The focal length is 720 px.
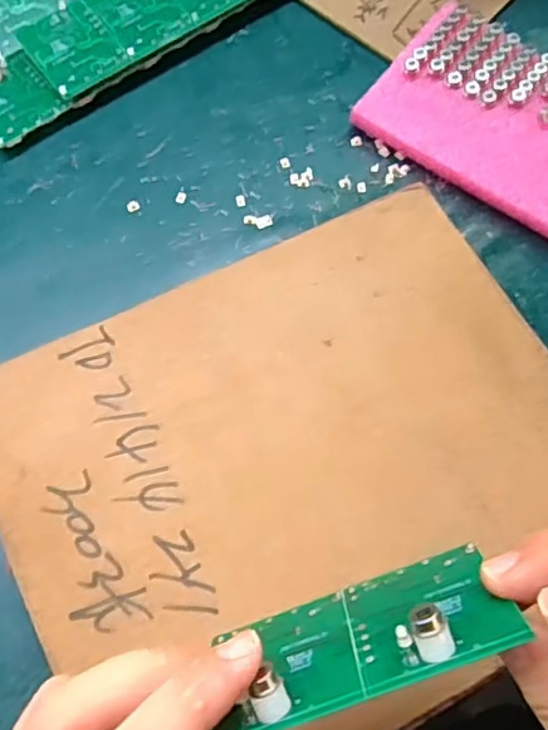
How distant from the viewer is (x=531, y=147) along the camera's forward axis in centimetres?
40.1

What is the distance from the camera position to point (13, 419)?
1.062 ft

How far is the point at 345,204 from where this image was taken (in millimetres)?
396

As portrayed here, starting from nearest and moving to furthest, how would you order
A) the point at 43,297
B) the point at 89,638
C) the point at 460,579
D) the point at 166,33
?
the point at 460,579
the point at 89,638
the point at 43,297
the point at 166,33

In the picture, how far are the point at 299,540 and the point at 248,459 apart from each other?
42mm

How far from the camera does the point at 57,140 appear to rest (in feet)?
1.321

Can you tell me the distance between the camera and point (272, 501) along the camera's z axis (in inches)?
12.30

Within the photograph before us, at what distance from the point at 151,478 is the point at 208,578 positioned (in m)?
0.050

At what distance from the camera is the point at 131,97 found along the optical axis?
415 millimetres

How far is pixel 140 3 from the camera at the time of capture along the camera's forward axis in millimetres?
419

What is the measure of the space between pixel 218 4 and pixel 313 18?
62 millimetres

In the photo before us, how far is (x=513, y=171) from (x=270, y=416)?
0.199 m

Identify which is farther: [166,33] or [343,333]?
[166,33]

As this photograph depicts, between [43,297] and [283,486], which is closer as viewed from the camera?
[283,486]

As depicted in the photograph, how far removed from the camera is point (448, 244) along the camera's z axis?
367 mm

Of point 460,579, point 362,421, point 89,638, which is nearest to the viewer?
point 460,579

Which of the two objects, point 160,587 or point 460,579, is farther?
point 160,587

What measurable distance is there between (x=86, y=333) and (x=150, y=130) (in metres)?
0.138

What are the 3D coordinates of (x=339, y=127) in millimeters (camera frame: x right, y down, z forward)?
(39, -139, 414)

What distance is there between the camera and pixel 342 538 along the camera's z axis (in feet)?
1.011

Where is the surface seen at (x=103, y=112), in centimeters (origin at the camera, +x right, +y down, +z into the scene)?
(-9.8, -14.6, 41.1)

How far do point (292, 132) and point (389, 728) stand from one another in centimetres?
30.7

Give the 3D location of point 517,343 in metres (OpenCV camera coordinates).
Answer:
(0.118, -0.010, 0.346)
